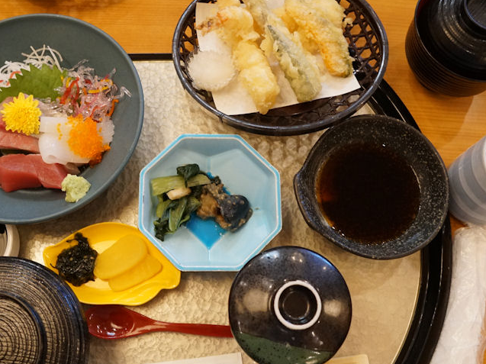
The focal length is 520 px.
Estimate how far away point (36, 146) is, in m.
0.42
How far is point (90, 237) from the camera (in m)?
0.42
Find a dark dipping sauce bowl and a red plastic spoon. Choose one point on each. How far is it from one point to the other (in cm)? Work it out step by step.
Dark dipping sauce bowl: pixel (374, 187), depth ~ 41.5 cm
Red plastic spoon: pixel (140, 324), depth ~ 40.7 cm
Gap in the image plane ~ 21.3 cm
Depth gap = 41.5 - 40.7 = 0.8 cm
Distance = sqrt(gap in the image plane**2 + depth gap**2) = sqrt(21.3**2 + 0.8**2) = 21.3 cm
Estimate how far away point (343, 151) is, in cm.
41.7
